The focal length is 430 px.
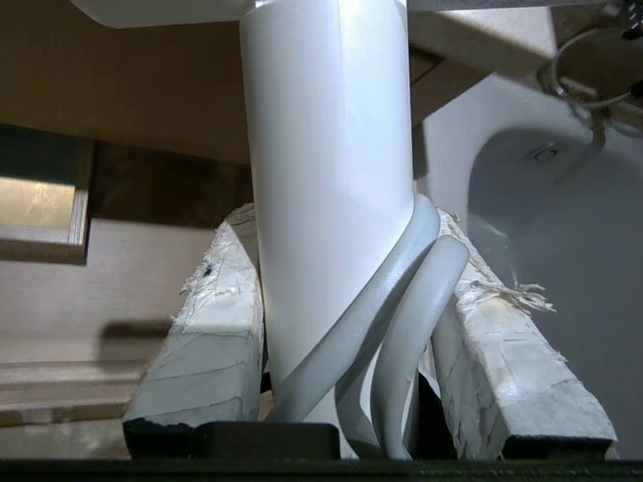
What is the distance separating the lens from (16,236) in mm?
578

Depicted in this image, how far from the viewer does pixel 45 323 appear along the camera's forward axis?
588 mm

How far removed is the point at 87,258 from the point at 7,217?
12.0cm

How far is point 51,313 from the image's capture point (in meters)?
0.594

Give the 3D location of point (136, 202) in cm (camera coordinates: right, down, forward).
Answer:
(-30.1, -6.3, 68.7)

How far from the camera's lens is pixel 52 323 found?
59.2 cm

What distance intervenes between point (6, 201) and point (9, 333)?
189mm

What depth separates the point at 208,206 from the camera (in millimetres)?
747

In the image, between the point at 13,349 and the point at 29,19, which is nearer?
the point at 29,19

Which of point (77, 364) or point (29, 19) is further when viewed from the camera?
point (77, 364)

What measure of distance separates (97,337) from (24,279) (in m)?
0.128

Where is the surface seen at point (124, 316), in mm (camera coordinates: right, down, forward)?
(-300, 116, 640)

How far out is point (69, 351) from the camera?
0.595 m

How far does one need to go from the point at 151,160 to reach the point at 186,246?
0.157m

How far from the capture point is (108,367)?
615 millimetres

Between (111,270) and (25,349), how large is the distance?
0.506 feet

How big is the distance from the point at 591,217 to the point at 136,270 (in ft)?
2.738

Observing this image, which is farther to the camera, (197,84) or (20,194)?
(20,194)

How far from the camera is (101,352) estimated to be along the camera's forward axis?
0.615 m

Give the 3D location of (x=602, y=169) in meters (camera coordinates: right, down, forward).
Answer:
(0.536, -0.136, 0.829)

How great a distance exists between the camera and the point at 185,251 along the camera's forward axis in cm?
71.0
